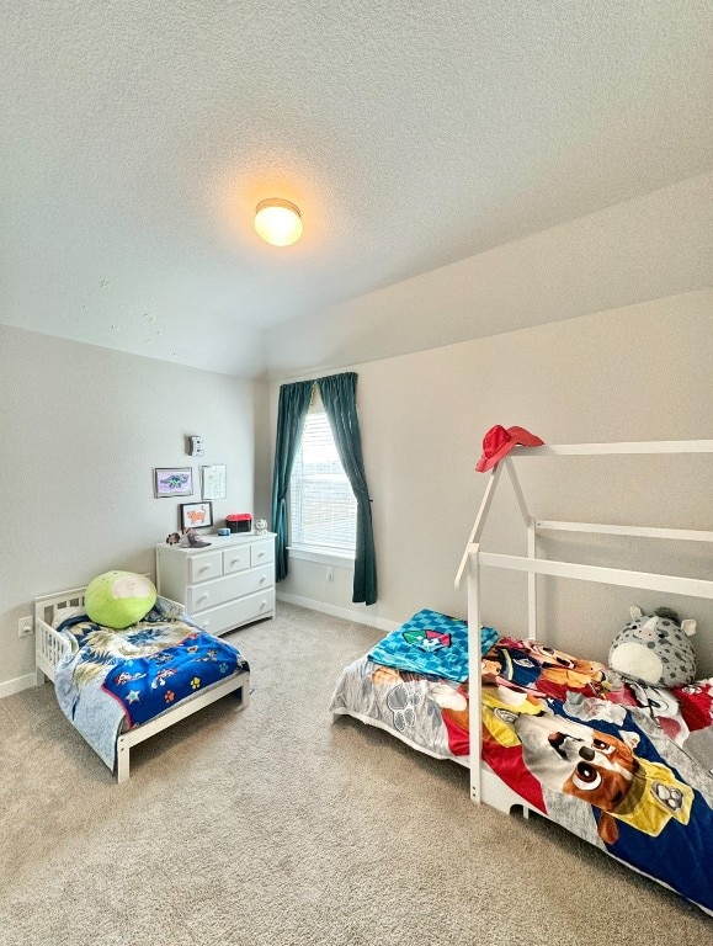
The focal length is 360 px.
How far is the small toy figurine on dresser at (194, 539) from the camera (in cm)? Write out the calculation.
Edges: (179, 543), (209, 543)
True size ≈ 25.9 cm
Size in pixels = 209 - 179 = 30 px
Depth = focal length × true size / size in pixels = 360 × 25.9 / 30 = 310.8 cm
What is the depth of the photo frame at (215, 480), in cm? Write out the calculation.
Edges: (213, 464), (213, 501)
True size ≈ 36.4 cm
Size in pixels = 501 - 464 = 37 px
Depth = focal length × true size / size in pixels = 360 × 36.4 / 37 = 354.2 cm
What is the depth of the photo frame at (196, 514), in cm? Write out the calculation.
Edges: (179, 516), (213, 516)
True size ≈ 31.8 cm
Size in pixels = 213 - 179 = 34 px
Depth = focal length × true size / size in pixels = 360 × 31.8 / 34 = 336.7 cm
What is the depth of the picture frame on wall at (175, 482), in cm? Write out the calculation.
Edges: (153, 483), (193, 483)
True size ≈ 35.4 cm
Size in pixels = 193 - 153 = 40 px
Depth = focal length × true size / size in pixels = 360 × 35.4 / 40 = 318.6 cm
